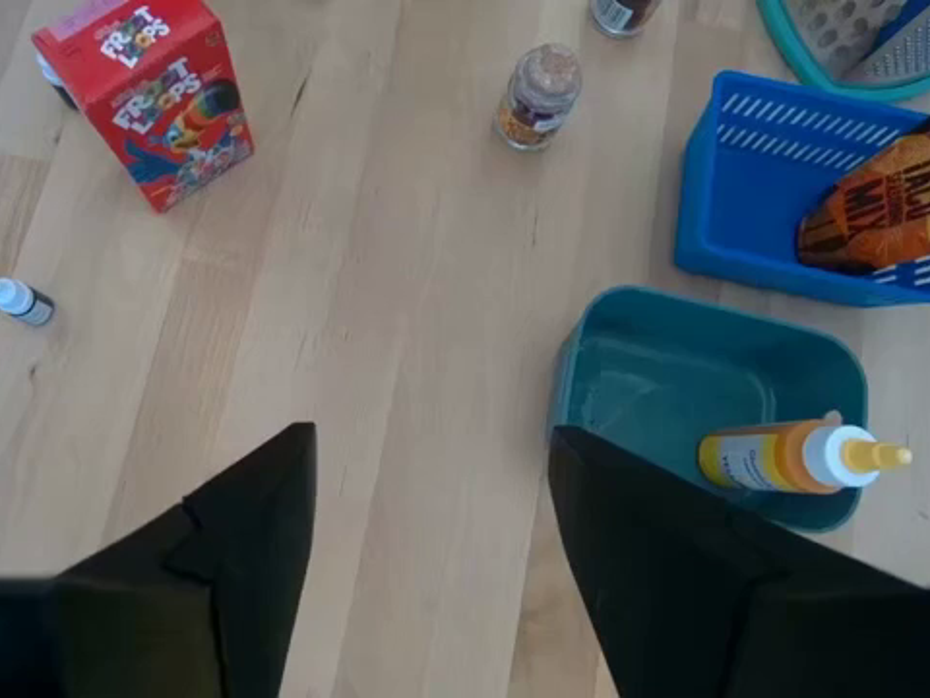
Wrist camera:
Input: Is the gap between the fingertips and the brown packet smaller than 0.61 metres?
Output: Yes
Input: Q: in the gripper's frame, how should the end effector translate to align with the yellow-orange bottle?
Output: Move the gripper 0.182 metres right and 0.099 metres down.
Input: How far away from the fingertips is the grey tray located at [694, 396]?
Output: The gap is 0.321 metres.
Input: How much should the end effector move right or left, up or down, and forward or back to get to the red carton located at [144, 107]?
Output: The move is 0.122 metres left, 0.057 metres up and 0.218 metres forward.
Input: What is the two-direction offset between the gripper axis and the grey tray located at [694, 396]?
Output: To center the grey tray located at [694, 396] on the tool axis, the gripper moves 0.177 metres right and 0.105 metres down.
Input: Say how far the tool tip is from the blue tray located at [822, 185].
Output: Around 0.425 metres to the blue tray located at [822, 185].
